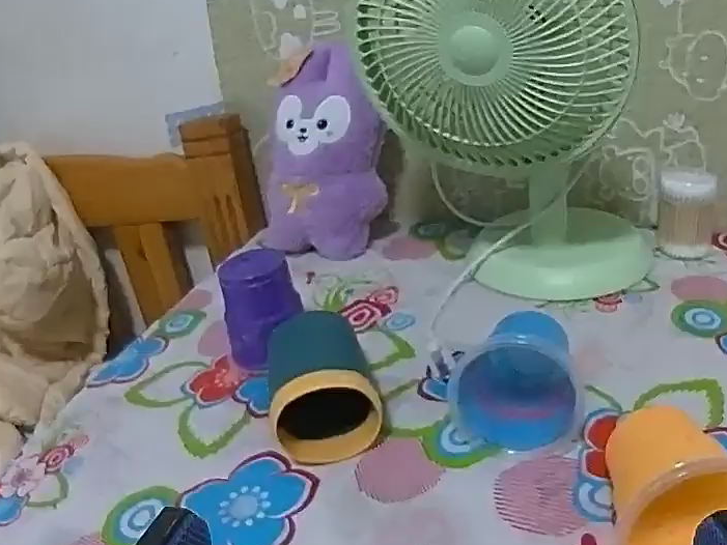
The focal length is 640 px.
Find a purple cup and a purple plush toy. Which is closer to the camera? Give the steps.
Purple cup: at (256, 288), depth ≈ 44.2 cm
Purple plush toy: at (326, 190), depth ≈ 60.8 cm
Compare the depths: 44.2 < 60.8
Answer: purple cup
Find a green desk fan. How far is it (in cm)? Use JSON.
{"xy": [493, 17], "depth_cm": 38.5}
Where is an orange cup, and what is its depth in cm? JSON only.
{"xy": [676, 475], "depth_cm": 24.6}
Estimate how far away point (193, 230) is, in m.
0.79
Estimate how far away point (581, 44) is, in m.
0.39
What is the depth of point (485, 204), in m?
0.69
